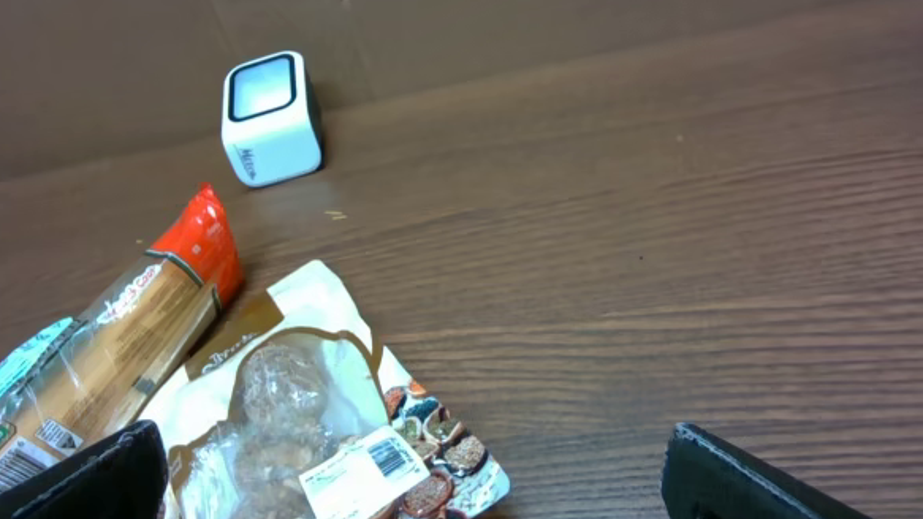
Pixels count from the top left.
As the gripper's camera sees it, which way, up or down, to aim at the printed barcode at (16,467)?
down

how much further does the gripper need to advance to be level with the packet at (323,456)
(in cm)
10.7cm

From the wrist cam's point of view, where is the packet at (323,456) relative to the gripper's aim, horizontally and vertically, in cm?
left 4.2cm and down 11.0cm

